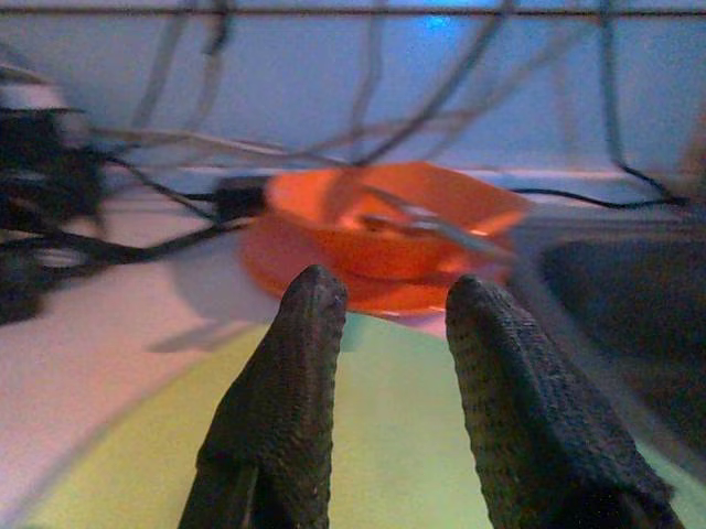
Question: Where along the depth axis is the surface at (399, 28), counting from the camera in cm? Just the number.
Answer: 43.9

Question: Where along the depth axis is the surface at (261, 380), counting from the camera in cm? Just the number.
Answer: 6.7

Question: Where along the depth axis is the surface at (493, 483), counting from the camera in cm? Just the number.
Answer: 6.8

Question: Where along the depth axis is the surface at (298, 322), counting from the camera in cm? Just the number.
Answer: 7.8

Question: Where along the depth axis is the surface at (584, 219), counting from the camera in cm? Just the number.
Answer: 46.5

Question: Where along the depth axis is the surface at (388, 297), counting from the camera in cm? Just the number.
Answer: 30.5

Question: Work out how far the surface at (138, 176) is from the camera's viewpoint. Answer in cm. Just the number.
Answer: 48.7

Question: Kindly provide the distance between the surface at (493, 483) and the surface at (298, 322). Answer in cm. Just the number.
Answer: 4.0

